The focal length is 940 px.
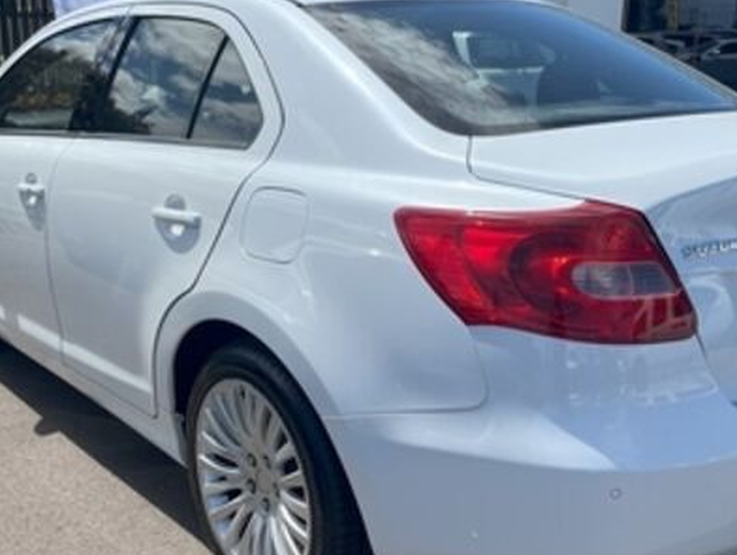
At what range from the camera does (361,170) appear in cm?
222

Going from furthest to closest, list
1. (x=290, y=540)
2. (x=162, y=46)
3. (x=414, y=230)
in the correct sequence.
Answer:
(x=162, y=46) → (x=290, y=540) → (x=414, y=230)

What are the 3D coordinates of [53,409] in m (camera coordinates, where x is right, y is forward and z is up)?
(-1.34, 4.05, -0.56)

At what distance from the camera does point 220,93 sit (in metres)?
2.76

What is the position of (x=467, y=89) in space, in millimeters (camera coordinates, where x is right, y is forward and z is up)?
(257, 2420, 487)

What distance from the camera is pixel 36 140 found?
3.54 metres

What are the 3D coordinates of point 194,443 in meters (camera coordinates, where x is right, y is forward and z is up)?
(-0.51, 2.77, -0.49)

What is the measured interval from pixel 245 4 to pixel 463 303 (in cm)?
132

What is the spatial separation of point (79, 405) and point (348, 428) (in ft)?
7.54

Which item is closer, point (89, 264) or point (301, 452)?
point (301, 452)

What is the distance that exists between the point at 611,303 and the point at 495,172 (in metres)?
0.39

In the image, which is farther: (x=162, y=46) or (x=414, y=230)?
(x=162, y=46)

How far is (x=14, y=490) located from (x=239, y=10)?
1.86 m

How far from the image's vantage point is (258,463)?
8.36ft

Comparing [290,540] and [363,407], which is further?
[290,540]

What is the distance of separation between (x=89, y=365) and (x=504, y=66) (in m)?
1.72

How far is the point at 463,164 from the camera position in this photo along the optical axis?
2.07 metres

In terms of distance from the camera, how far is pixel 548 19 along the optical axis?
10.3 ft

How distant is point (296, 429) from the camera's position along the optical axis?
7.53 feet

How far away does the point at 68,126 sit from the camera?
11.2ft

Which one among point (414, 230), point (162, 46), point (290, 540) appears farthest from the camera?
point (162, 46)

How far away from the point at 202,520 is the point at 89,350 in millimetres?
776

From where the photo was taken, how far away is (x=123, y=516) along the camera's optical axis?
3188 millimetres
